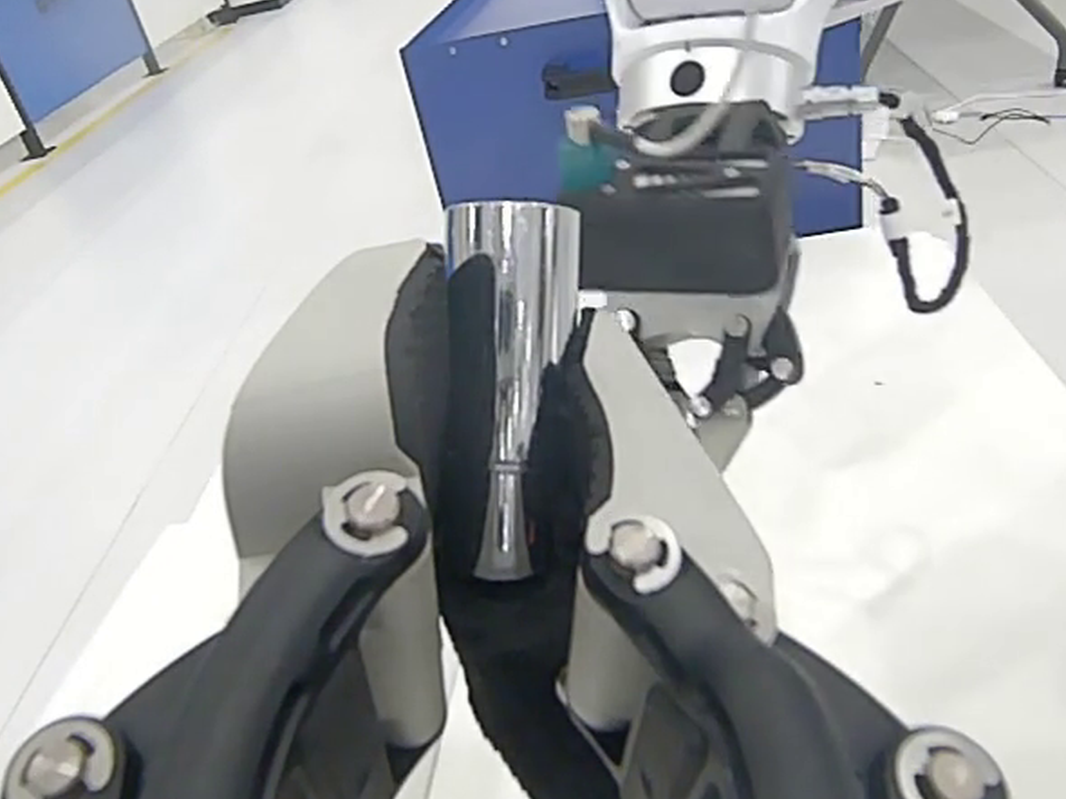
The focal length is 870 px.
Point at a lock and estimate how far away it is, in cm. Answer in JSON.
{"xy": [515, 315], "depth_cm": 12.3}
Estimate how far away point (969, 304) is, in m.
0.641
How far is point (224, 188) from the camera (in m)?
3.204
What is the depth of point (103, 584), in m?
1.496
